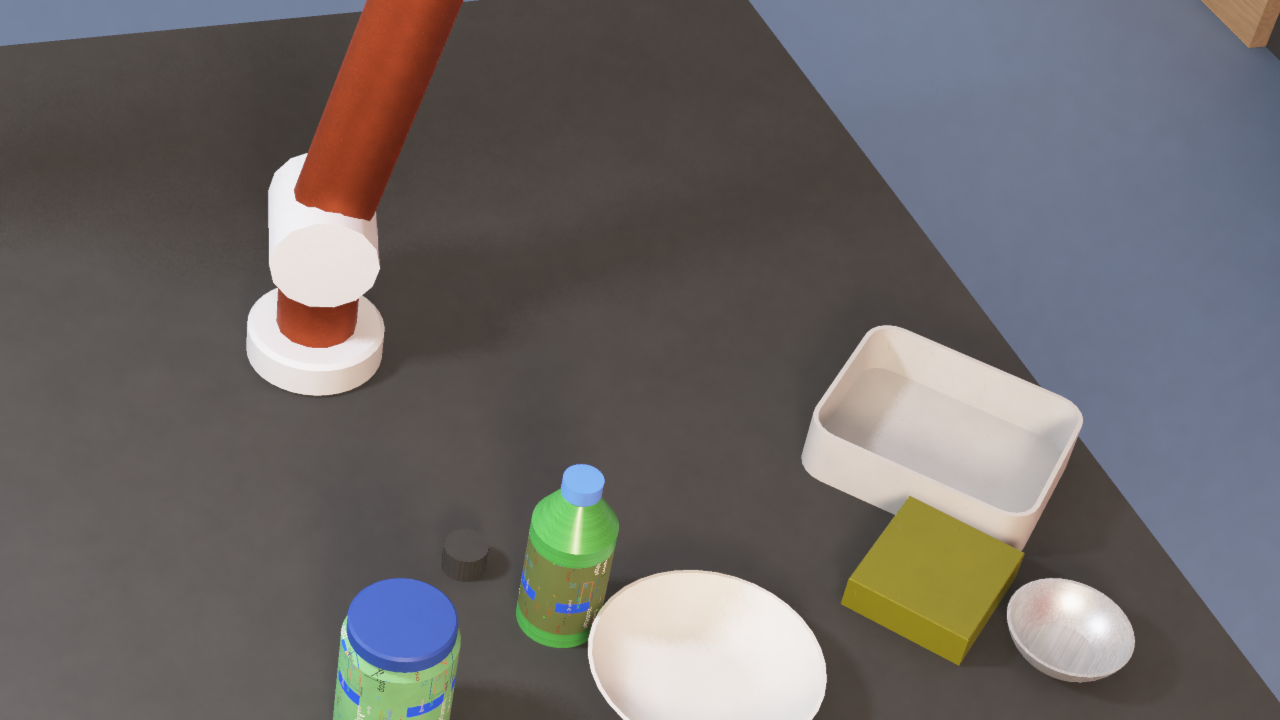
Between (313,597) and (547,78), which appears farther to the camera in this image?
(547,78)

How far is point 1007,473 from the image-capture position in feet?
6.162

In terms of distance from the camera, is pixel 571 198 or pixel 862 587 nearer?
pixel 862 587

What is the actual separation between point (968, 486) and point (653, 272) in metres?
0.358

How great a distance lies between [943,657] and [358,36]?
652 millimetres

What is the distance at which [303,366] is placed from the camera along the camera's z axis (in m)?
1.801

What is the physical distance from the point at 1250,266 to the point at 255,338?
1870 millimetres

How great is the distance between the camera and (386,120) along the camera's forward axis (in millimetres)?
1673

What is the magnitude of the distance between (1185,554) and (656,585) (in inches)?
49.91

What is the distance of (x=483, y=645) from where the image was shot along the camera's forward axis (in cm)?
165.2

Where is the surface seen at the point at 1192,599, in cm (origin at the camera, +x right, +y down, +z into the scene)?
(45.1, 19.5, 180.3)

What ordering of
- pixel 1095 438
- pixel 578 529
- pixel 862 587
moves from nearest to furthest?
pixel 578 529 → pixel 862 587 → pixel 1095 438

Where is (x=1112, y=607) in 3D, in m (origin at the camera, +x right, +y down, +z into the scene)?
(0.372, 0.195, 1.741)

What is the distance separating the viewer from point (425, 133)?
211.9cm

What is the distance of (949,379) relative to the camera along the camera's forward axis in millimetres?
1932

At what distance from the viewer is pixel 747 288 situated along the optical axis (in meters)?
2.017

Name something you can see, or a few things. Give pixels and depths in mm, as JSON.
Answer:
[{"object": "tray", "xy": [941, 435], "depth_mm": 1902}, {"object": "bowl", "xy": [1069, 630], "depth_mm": 1750}]

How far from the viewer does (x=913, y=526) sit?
1773mm
